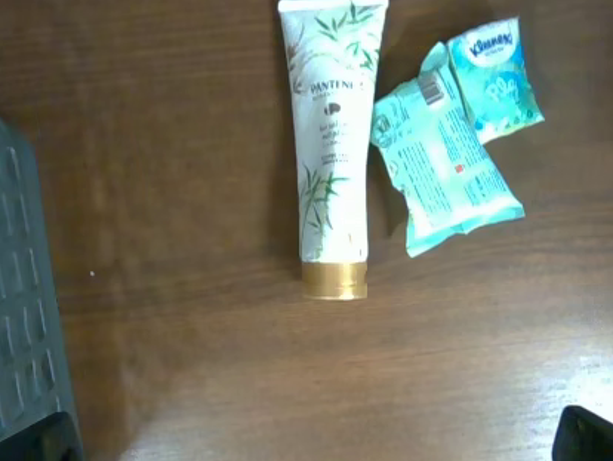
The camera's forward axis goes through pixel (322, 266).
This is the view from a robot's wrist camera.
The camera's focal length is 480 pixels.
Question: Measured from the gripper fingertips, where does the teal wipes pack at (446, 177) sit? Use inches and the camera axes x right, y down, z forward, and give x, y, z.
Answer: (3.4, -3.7, 9.1)

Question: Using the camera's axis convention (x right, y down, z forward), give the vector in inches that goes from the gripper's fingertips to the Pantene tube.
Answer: (0.3, -7.8, 9.2)

